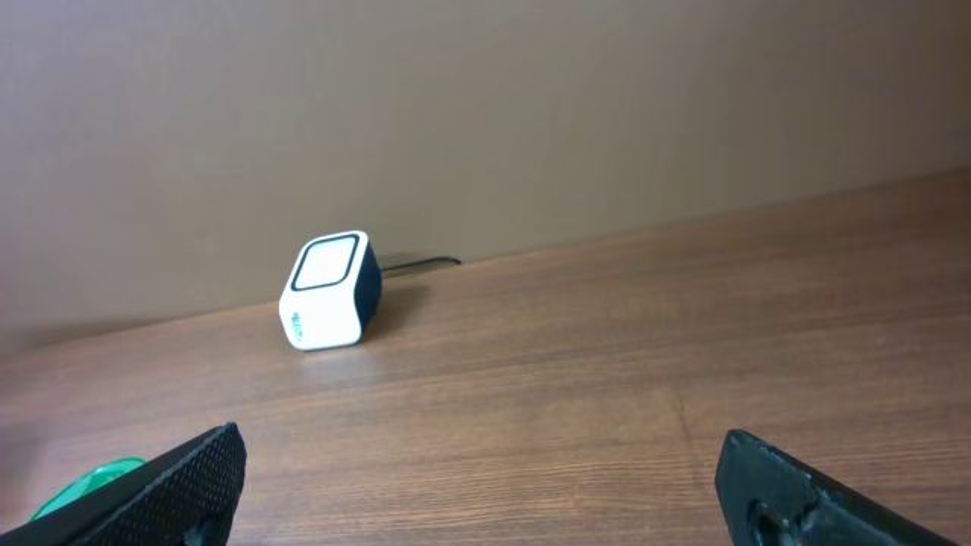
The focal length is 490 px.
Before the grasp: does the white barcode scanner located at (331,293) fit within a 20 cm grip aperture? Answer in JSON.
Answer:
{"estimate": true}
